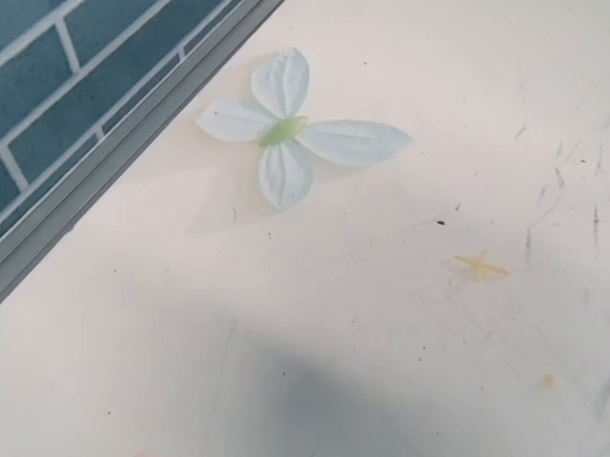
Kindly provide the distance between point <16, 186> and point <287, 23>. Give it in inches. approx. 7.7 inches
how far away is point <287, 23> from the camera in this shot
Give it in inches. approx. 14.3 inches
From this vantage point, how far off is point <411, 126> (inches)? approx. 12.1 inches
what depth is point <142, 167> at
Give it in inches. approx. 11.7 inches
